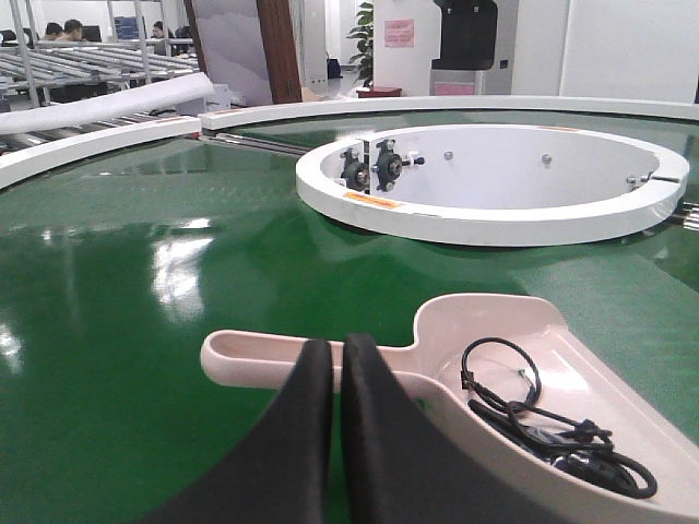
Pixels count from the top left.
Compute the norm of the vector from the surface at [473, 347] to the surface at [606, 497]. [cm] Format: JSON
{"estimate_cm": 15.6}
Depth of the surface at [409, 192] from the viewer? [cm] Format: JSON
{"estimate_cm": 115.1}
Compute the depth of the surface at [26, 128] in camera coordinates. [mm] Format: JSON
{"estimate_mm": 1593}
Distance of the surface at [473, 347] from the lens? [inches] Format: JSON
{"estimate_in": 15.1}
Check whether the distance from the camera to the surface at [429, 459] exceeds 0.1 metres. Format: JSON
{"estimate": false}
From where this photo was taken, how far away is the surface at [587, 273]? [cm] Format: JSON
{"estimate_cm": 55.2}
